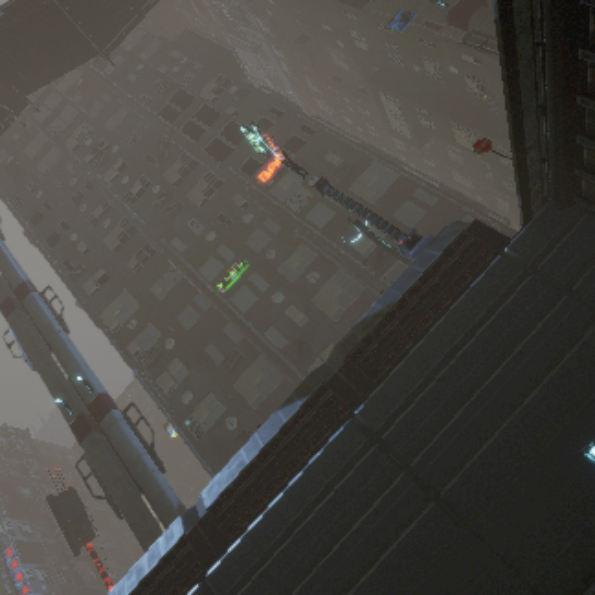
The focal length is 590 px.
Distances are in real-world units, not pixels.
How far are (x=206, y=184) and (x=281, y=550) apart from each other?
25931 millimetres

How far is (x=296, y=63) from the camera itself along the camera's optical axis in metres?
49.4

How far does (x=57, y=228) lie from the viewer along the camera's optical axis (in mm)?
38331

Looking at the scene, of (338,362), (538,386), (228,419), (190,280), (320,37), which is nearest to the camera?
(538,386)

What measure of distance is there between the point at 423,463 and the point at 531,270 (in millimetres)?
5841

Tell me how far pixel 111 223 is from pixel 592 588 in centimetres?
3335

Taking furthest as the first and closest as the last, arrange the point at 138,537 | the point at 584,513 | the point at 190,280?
1. the point at 190,280
2. the point at 138,537
3. the point at 584,513

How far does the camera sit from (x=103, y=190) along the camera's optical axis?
40.3m

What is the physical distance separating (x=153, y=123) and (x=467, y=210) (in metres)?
23.3

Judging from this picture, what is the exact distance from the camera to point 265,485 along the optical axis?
1706cm

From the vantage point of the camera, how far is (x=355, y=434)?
16.3 m

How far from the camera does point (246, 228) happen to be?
34.5 metres

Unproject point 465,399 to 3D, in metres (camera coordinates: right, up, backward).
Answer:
(4.09, -2.50, -15.94)

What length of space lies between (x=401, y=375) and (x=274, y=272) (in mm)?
17083

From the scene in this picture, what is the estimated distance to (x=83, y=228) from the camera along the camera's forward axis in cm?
3890

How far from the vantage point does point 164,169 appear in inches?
1531

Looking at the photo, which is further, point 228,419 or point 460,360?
point 228,419

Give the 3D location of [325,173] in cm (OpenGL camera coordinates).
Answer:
(144, 724, -3400)

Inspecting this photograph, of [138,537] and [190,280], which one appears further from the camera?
[190,280]

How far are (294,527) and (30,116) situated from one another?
44.6 metres

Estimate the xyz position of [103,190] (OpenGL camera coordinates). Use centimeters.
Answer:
(-1408, 781, -4034)

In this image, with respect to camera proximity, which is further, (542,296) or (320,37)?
(320,37)

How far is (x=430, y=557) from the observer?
14710mm
